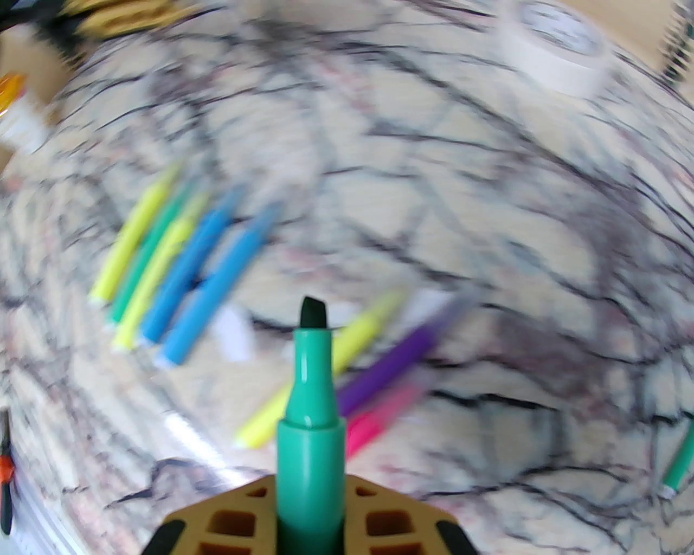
- Tell me the distance from the viewpoint to point 187,65. Answer in centimeters.
- 30.2 cm
- closer one? point 548,372 / point 334,24
- point 548,372
- How far is point 157,448 from me, looking through this camera (centimeters)?
- 19.9 cm
- dist point 526,528 to point 334,24 (centimeters)?
- 40.8 cm
- How far off is point 429,298 from whoever took this picture (centimeters)?
- 18.7 cm
- Depth estimate for point 396,528, please. Answer in centimeters.
- 6.5 cm
- Distance between point 429,298 and point 548,372 please
Answer in centimeters.
- 8.1 cm
- Depth reading at point 526,528 (centimeters)?
- 13.5 cm
